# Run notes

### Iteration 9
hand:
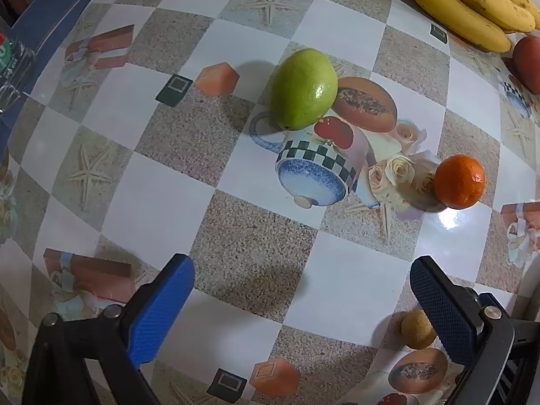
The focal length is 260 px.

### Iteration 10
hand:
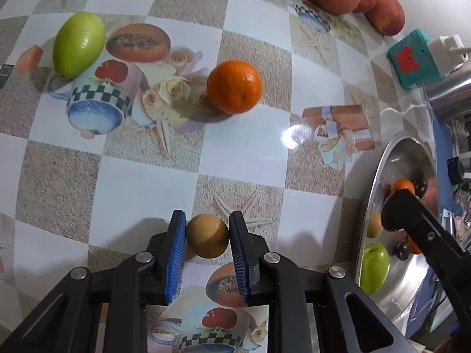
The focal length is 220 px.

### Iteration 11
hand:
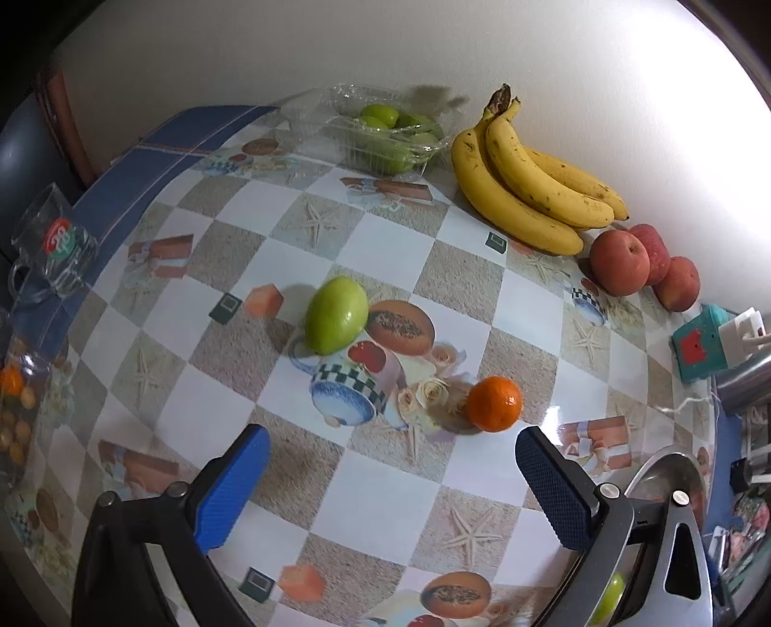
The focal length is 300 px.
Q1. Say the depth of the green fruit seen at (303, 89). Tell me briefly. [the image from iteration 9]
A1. 5.4 inches or so.

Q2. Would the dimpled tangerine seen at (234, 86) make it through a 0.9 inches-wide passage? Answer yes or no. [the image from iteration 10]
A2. No

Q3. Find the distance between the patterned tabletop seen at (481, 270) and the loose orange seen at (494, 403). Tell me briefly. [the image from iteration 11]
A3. It's about 4.9 inches.

